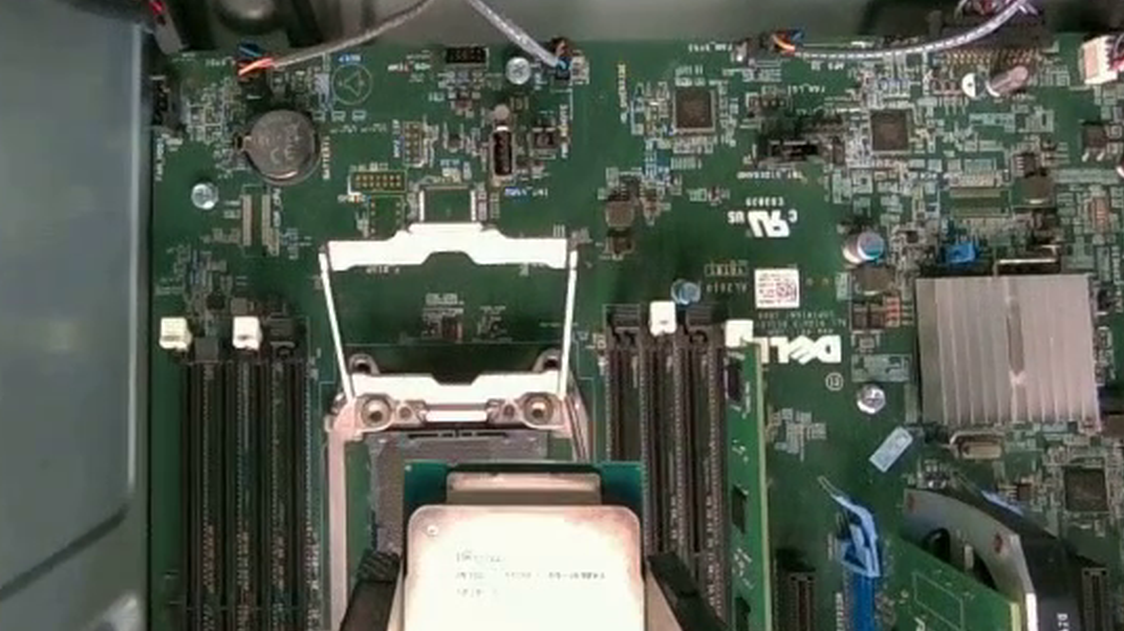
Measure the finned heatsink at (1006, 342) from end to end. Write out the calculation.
Physical size ≈ 4.1 cm
Endpoints: (1004, 275), (1009, 422)
Apparent size = sqrt((1009 - 1004)^2 + (422 - 275)^2) = 147 px
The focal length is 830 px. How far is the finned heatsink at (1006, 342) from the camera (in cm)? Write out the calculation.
Distance from the camera = focal length * physical size / apparent size = 830 * 4.1 / 147 = 23.1 cm
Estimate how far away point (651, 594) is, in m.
0.138
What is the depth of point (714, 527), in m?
0.235
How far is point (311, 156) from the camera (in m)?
0.243
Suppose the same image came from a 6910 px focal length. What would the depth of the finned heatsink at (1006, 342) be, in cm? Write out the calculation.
Distance from the camera = focal length * physical size / apparent size = 6910 * 4.1 / 147 = 192.7 cm
